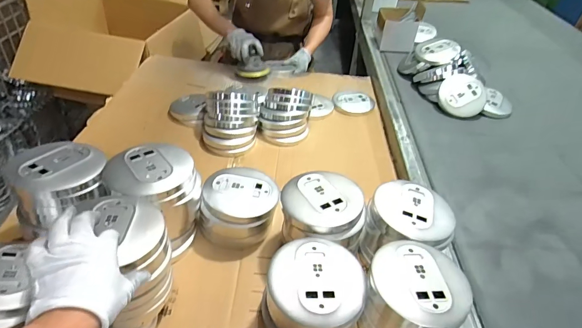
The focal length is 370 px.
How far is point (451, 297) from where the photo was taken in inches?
18.23

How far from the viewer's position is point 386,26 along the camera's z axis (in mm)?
1195

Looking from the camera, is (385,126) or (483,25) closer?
(385,126)

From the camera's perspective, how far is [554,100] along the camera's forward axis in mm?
936

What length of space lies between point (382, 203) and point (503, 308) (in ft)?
0.767

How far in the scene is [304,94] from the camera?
37.83 inches

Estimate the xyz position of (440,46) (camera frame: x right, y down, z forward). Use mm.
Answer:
(424, -333, 1046)

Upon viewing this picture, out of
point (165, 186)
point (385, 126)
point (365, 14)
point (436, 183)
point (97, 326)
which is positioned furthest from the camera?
point (365, 14)

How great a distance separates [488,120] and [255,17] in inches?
30.62

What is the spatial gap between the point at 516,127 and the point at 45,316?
986 mm

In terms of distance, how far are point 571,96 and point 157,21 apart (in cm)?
153.3

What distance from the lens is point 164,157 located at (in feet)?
1.903

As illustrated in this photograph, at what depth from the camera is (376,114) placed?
102.5 cm

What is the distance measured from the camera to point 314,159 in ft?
2.934

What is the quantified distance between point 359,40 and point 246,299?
3.814 ft

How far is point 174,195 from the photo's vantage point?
22.06 inches

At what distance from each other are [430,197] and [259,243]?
0.295 metres

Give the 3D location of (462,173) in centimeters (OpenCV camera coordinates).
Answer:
(36.7, 2.1, 78.8)

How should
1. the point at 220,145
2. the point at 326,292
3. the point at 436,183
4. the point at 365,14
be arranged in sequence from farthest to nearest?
1. the point at 365,14
2. the point at 220,145
3. the point at 436,183
4. the point at 326,292

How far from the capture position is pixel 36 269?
35.2cm

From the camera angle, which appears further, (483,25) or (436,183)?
(483,25)

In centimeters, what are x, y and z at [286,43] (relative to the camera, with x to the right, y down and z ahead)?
(-1.7, -42.9, 131.1)

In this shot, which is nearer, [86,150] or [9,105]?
[86,150]
